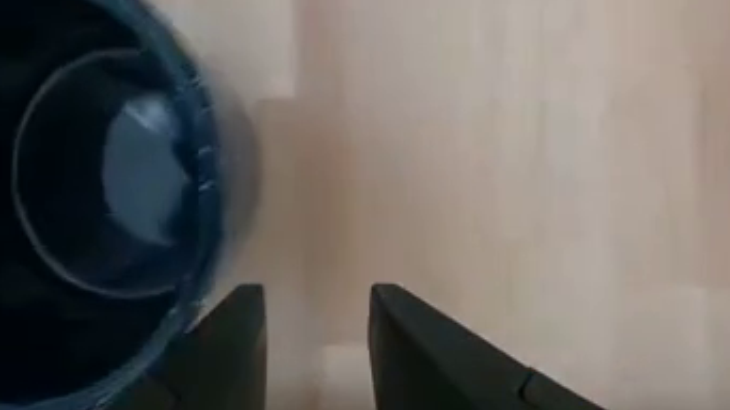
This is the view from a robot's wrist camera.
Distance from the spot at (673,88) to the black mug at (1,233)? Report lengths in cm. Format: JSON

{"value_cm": 20.5}

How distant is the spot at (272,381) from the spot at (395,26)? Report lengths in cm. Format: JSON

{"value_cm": 11.7}

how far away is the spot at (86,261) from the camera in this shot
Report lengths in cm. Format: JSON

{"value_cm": 21.6}

